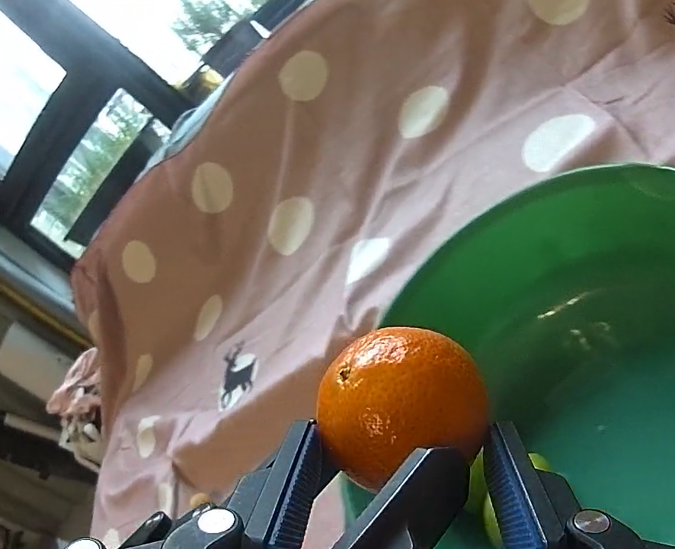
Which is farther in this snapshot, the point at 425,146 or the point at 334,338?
the point at 425,146

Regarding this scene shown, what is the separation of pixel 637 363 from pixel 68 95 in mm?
1389

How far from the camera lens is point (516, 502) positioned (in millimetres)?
80

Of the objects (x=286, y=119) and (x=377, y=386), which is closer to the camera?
(x=377, y=386)

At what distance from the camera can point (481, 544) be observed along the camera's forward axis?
0.584 ft

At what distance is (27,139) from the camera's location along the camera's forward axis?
1.14m

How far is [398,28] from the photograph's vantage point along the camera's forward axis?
0.50m

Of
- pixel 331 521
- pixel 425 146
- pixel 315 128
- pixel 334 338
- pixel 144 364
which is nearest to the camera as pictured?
pixel 331 521

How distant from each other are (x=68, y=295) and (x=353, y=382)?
147.6cm

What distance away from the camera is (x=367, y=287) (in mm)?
363

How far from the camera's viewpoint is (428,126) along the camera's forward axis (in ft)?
1.52

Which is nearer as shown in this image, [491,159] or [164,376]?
[491,159]

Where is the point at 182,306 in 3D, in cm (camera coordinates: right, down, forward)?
(-23.7, 4.6, 68.9)

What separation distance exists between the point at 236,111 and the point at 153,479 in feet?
1.54

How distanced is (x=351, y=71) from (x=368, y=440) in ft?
1.68

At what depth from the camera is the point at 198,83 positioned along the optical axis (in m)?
1.25

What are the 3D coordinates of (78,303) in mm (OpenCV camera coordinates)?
(-460, 41, 738)

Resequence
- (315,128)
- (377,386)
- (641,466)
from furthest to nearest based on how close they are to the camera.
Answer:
(315,128)
(641,466)
(377,386)

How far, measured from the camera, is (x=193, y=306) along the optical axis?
2.233 ft

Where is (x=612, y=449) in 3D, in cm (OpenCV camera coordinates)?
(12.6, 8.0, 18.0)

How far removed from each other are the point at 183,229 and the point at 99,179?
88.2 cm

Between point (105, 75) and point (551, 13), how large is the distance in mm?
1128

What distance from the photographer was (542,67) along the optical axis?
1.292 ft
